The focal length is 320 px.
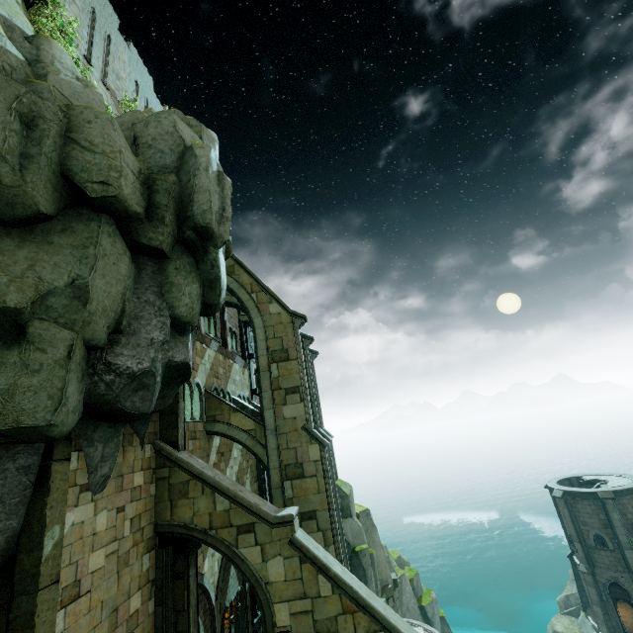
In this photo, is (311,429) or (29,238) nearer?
(29,238)

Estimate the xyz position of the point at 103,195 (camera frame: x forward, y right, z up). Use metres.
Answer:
(7.93, -5.34, 3.04)

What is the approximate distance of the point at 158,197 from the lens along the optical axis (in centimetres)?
955

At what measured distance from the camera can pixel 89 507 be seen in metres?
7.86

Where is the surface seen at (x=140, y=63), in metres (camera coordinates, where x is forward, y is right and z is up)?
(18.47, -10.24, 14.75)

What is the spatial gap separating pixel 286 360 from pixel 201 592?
9756 millimetres

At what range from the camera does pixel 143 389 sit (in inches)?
344

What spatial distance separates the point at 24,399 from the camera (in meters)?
6.45

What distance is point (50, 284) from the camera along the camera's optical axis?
23.3ft

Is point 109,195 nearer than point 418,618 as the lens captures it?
Yes

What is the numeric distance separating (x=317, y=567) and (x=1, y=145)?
1321cm

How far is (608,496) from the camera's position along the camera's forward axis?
2470 cm

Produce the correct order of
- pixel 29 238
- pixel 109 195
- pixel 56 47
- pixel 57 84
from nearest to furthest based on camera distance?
pixel 29 238 → pixel 109 195 → pixel 57 84 → pixel 56 47

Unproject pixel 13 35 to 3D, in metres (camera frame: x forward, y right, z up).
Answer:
(8.51, -8.15, 7.56)

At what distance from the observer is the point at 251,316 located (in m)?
16.8

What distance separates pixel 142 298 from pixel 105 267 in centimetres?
146

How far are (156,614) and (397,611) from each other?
59.0ft

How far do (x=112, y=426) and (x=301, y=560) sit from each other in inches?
267

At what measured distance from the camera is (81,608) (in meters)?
7.17

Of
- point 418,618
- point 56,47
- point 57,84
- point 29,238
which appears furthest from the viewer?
point 418,618

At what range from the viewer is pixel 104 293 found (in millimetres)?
8023

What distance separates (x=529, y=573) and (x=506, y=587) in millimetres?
12382

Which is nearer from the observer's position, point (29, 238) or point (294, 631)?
point (29, 238)
